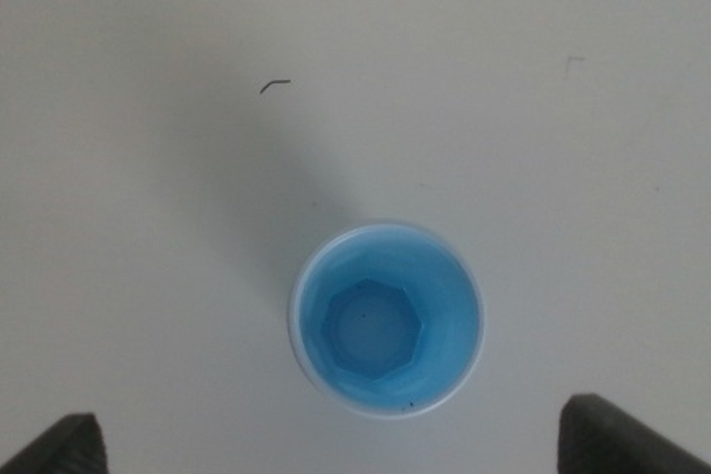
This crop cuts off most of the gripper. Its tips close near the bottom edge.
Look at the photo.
**Left or right of the claw is the cup at (384, 319)?**
Measured against the claw, the cup at (384, 319) lies right.

**By how much should the gripper move forward to bring its tips level with the cup at (384, 319), in cm?**
Ignoring sideways offset, the cup at (384, 319) is ahead of the fingertips along the gripper's pointing direction by 21.6 centimetres.

